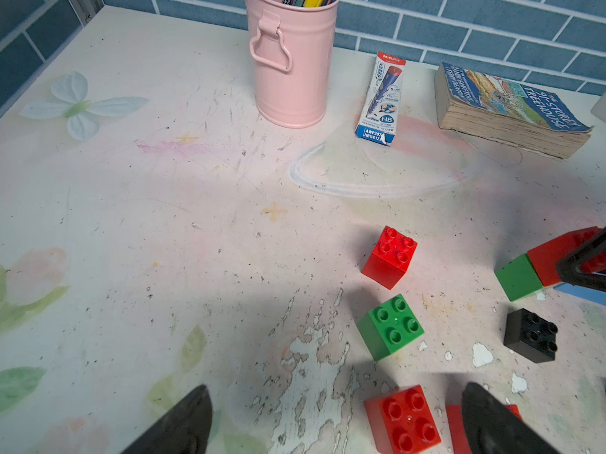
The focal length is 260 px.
(1) Which way would a fan aimed from the small green brick located at x=388, y=327 at the green square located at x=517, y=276 push the air, right or left as seen by the camera?
Solution: right
(2) To widen the gap between the small green brick located at x=388, y=327 and the green square by moving only the small green brick located at x=388, y=327, should it be shoved right or left in the image?
Solution: left
